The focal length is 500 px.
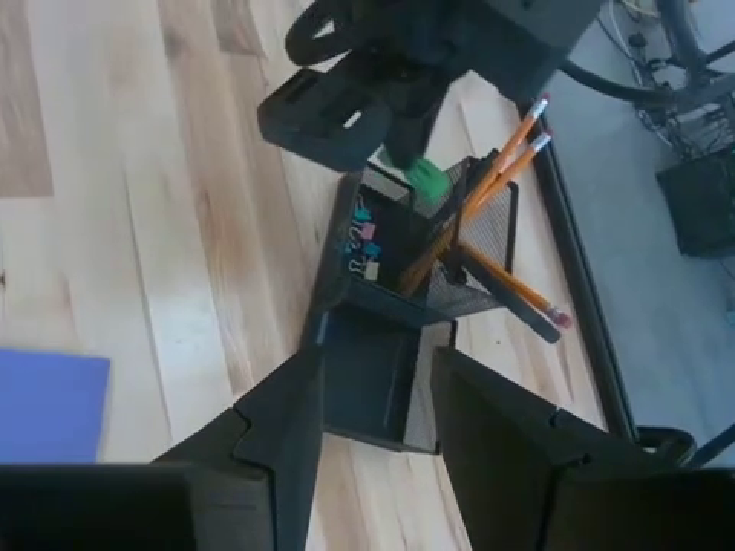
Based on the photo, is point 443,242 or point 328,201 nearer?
point 443,242

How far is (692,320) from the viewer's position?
8.203 feet

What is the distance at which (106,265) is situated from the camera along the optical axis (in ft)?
0.99

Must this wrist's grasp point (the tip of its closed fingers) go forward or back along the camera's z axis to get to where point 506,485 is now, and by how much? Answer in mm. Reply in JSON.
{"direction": "back", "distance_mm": 36}

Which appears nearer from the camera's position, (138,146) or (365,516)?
(138,146)

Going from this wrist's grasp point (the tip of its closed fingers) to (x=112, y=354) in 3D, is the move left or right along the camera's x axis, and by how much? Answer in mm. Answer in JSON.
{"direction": "left", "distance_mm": 159}

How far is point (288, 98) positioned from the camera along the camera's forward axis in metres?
0.21

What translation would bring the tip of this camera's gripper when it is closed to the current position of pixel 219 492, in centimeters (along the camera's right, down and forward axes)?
(-1.4, -0.2, -7.1)

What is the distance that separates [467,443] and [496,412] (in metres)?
0.01

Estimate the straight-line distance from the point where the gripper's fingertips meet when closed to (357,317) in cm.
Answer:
29.0

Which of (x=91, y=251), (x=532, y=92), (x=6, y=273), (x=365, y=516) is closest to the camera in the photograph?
(x=532, y=92)

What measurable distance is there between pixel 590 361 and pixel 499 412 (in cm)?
54.3

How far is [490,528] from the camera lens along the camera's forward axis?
79 millimetres

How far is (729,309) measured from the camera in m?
2.73

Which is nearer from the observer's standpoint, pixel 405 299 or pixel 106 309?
pixel 106 309

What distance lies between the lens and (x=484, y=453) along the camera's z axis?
8.0 cm

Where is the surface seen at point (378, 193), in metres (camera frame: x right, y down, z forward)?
(0.009, -0.069, 0.421)

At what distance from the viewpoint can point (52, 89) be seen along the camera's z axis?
30.8 centimetres

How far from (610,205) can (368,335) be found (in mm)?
2234

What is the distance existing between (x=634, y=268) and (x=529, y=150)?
2.21 metres

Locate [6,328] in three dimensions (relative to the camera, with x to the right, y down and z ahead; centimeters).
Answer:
(-20.4, 3.0, 26.5)

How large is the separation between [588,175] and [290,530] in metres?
2.47

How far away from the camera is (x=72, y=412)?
271mm

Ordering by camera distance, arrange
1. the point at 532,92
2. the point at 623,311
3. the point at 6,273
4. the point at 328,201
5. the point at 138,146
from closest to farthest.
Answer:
the point at 532,92 → the point at 6,273 → the point at 138,146 → the point at 328,201 → the point at 623,311

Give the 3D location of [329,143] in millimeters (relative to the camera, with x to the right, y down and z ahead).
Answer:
(-16, -54, 202)

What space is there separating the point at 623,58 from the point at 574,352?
2767 millimetres

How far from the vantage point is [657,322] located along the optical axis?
7.582 feet
